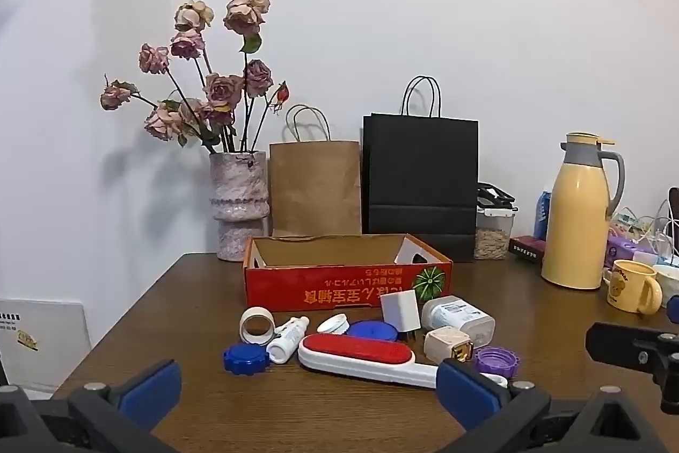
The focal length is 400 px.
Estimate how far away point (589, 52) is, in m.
0.850
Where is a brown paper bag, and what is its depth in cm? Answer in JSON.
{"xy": [313, 177], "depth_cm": 88.9}
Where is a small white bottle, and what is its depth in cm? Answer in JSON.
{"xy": [289, 335], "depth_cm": 47.2}
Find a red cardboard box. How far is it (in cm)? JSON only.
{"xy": [298, 274], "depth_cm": 59.2}
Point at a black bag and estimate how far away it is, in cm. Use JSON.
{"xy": [420, 165], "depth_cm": 83.8}
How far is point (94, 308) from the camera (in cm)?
103.4
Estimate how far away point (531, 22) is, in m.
0.834
